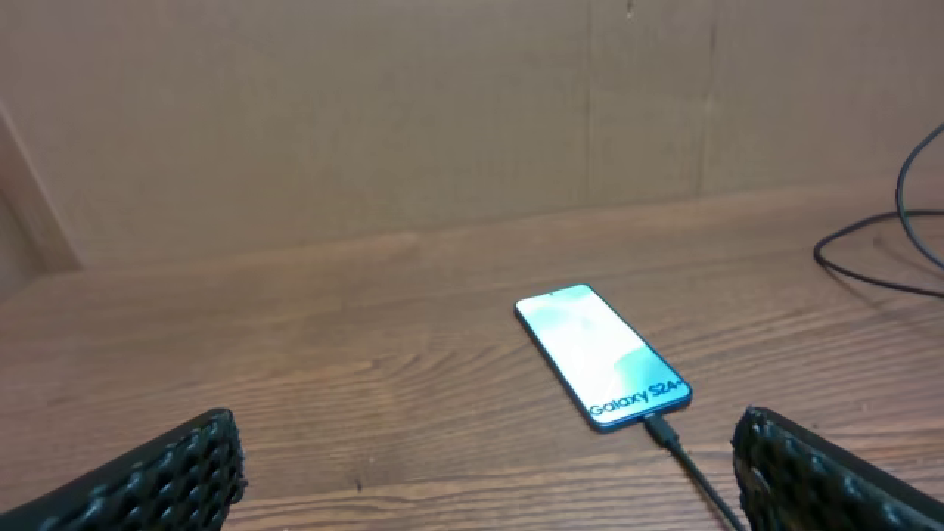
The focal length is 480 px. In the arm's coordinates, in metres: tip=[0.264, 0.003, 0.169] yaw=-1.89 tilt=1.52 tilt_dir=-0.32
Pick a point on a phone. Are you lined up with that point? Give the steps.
Phone: at (624, 385)
Where the gripper would land if it went straight down: below the picture
Error right in the picture ≈ 0.091 m
Error up in the picture ≈ 0.184 m
Picture right, in the arm's axes = (cos(yaw), sin(yaw)) = (cos(-1.89), sin(-1.89)) = (-0.314, -0.949)
Picture up, in the arm's axes = (-sin(yaw), cos(yaw)) = (0.949, -0.314)
Move = error right · picture right + error up · picture up = 0.091 · (-0.314, -0.949) + 0.184 · (0.949, -0.314) = (0.146, -0.144) m
New position = tip + move = (0.264, 0.003) + (0.146, -0.144) = (0.410, -0.141) m
Length of the move = √(0.146² + (-0.144)²) = 0.205 m
Lined up (within 0.02 m)? 0.205 ≥ 0.02, so no
